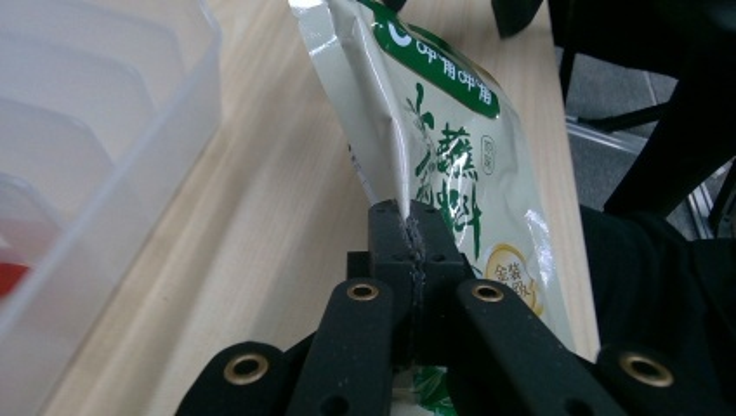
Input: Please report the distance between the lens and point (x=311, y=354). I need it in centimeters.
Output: Approximately 5.6 cm
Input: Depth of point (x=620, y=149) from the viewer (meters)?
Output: Approximately 1.113 m
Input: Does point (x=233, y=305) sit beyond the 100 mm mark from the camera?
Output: Yes
